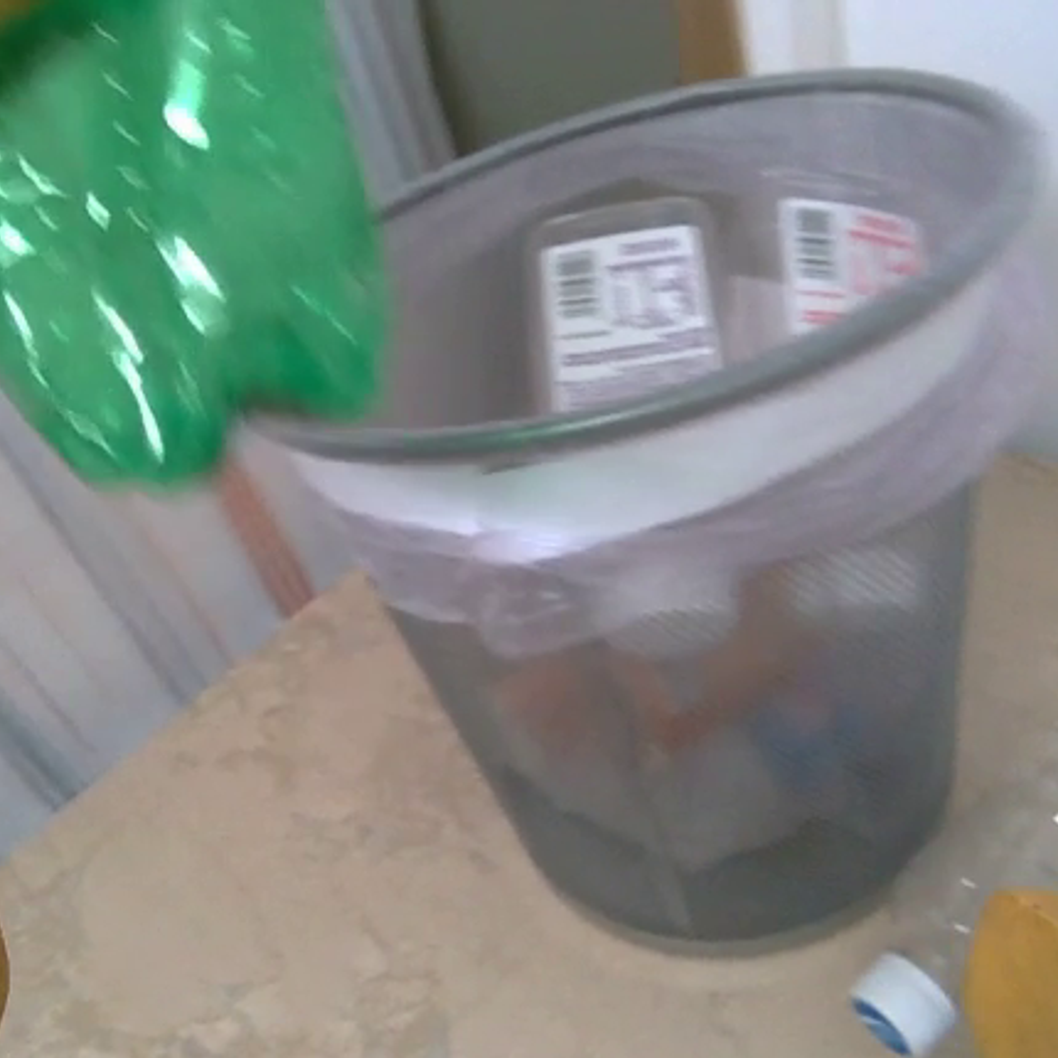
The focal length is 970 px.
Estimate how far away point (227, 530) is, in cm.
73.1
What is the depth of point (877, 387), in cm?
23.6
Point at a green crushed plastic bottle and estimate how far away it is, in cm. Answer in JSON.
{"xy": [129, 190], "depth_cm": 12.6}
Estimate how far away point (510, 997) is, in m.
0.43
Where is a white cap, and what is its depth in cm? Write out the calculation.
Location: (906, 1010)
Edges: (874, 1034), (932, 977)
Size in pixels = √((932 − 874)² + (1034 − 977)²) = 81 px
Actual size ≈ 2.9 cm
Distance = focal length × actual size / size in pixels = 970 × 2.9 / 81 = 34.7 cm
